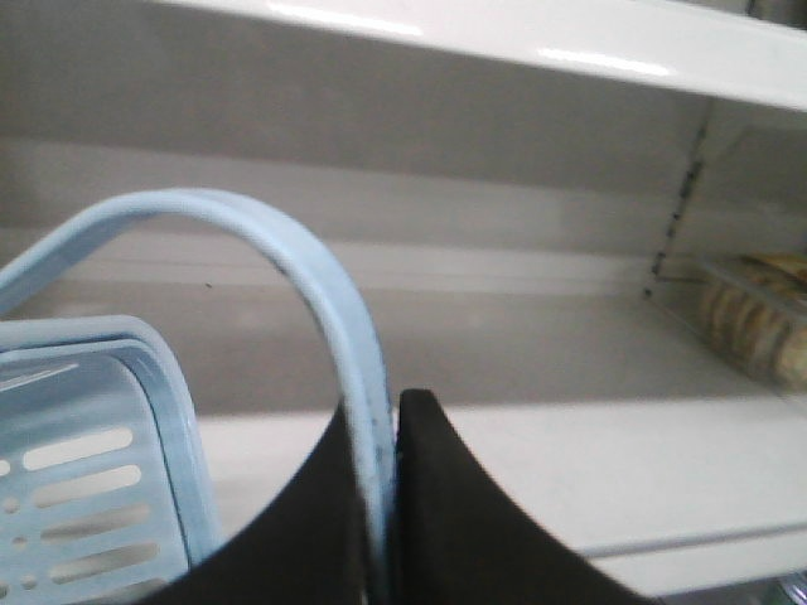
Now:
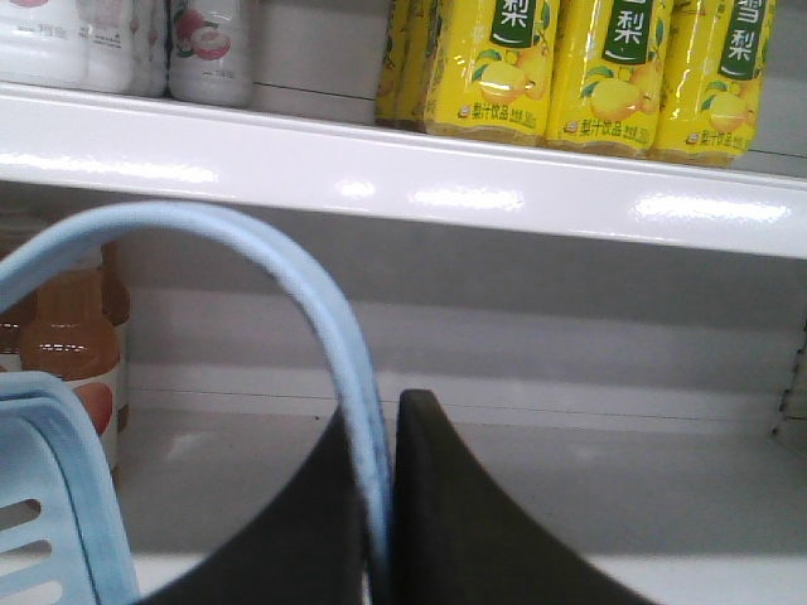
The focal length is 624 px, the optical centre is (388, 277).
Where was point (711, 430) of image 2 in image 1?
[591, 291]
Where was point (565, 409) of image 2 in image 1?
[458, 275]
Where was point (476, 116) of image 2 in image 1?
out of view
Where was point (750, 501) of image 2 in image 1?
[622, 351]
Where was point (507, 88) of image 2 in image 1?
out of view
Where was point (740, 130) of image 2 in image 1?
out of view
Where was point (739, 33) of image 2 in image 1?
out of view
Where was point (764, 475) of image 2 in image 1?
[636, 329]
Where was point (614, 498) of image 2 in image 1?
[501, 355]
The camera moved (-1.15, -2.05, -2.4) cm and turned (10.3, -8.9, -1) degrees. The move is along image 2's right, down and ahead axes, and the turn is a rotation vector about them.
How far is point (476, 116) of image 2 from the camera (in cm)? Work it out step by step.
Same point in image 1: out of view, so can't triangulate
Depth ≈ 31.4 cm
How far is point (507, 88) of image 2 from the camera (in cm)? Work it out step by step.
Same point in image 1: out of view, so can't triangulate
Depth ≈ 31.0 cm
